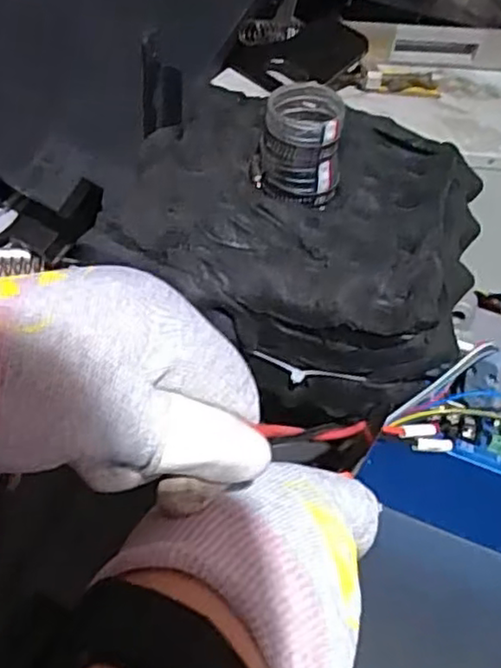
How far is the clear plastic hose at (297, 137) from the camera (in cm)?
38.4
